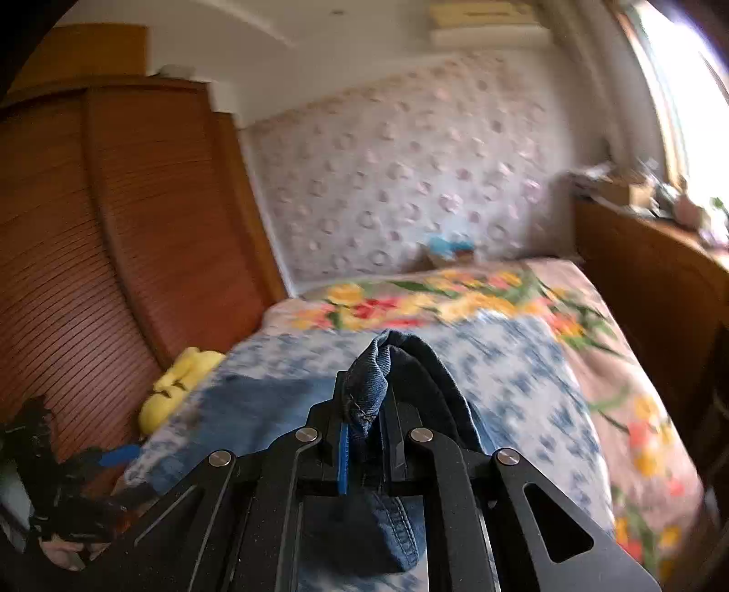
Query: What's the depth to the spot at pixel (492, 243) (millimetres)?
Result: 1925 mm
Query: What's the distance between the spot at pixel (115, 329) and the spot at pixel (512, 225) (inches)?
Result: 91.6 in
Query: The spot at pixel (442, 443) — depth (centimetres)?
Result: 7.7 cm
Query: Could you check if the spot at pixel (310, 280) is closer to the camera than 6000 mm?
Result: yes
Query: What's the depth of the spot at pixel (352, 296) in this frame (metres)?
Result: 1.481 m
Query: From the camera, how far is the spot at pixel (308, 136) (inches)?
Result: 74.3 in
